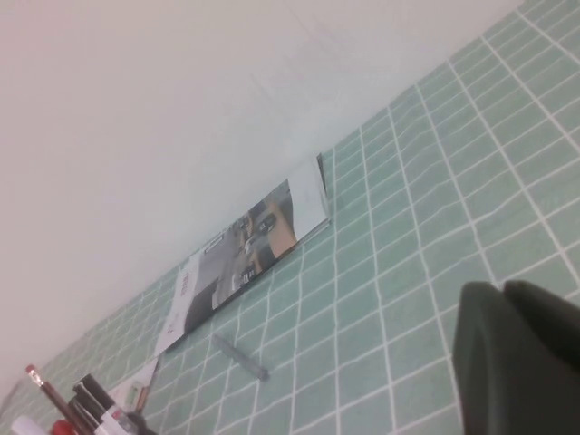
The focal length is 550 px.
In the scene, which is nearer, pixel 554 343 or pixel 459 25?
pixel 554 343

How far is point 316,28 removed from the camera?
72.4cm

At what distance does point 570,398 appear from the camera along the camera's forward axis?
72 mm

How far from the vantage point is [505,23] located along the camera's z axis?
687mm

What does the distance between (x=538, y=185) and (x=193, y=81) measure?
497 mm

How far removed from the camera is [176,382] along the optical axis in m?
0.64

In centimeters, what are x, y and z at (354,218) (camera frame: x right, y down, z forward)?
(8.0, -0.5, 60.7)

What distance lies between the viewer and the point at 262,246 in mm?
721

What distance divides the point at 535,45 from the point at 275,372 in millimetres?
438

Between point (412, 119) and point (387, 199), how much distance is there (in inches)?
5.95

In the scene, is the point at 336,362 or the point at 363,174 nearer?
the point at 336,362

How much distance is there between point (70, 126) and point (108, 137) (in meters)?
0.06

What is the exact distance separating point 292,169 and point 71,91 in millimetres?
335

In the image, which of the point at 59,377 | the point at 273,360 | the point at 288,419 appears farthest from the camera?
the point at 59,377

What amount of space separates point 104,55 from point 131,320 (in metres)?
0.42

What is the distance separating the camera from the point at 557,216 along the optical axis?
15.47 inches

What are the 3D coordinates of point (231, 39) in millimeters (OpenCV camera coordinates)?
(-68, -247, 736)

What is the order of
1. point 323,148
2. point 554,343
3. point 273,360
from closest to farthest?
point 554,343
point 273,360
point 323,148

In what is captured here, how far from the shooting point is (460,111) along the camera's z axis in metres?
0.61

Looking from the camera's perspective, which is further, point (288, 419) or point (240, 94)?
point (240, 94)

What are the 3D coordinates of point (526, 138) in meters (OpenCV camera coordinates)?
(0.214, -0.075, 0.486)

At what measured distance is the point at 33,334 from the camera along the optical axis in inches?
41.98

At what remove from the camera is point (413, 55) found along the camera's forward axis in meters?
0.74
